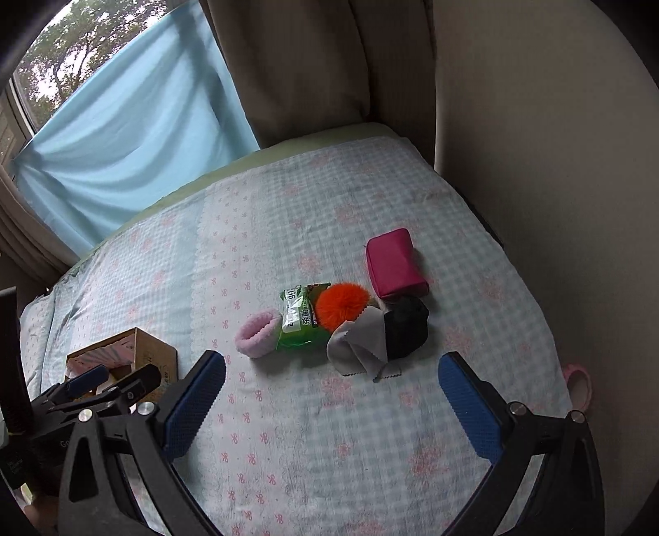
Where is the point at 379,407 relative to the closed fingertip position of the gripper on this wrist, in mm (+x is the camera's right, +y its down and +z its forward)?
(59, 115, 146)

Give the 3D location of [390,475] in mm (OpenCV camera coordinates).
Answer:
(71, 225, 226)

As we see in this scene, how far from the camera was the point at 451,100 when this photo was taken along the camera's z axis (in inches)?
19.36

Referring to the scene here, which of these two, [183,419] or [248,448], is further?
[248,448]

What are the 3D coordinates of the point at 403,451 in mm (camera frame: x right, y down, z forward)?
(86, 197, 238)

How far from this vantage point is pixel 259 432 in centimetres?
28.8

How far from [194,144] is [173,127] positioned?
12.2cm

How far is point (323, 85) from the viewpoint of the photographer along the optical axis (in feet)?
1.742

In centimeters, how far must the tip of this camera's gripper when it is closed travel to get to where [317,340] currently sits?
18.7

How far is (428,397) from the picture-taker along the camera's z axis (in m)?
0.266

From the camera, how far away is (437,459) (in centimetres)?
22.1

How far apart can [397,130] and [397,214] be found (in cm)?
43.8

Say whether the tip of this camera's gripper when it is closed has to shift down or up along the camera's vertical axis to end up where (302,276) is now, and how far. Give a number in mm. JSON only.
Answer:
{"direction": "up", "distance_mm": 47}

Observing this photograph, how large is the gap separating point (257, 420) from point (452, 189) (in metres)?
0.520

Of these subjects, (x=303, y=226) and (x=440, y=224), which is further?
(x=303, y=226)

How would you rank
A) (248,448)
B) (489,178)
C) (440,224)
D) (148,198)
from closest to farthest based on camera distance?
1. (248,448)
2. (440,224)
3. (489,178)
4. (148,198)

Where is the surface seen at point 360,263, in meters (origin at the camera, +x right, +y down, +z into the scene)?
(0.047, -0.029, 0.389)

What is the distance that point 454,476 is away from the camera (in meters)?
0.202

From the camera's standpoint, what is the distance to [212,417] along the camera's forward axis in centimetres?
31.1

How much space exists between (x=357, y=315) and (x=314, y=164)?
1.369 ft

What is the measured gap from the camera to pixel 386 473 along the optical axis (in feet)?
0.748

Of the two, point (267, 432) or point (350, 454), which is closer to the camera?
point (350, 454)

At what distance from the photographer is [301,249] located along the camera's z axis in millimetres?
430

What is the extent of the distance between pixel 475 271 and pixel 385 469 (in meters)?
0.297

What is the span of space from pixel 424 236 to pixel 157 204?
0.813 meters

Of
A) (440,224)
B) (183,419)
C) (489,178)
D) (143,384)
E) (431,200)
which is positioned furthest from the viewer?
(489,178)

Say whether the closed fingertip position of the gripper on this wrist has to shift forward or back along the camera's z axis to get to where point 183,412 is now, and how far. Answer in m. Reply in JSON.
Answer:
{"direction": "back", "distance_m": 0.058}
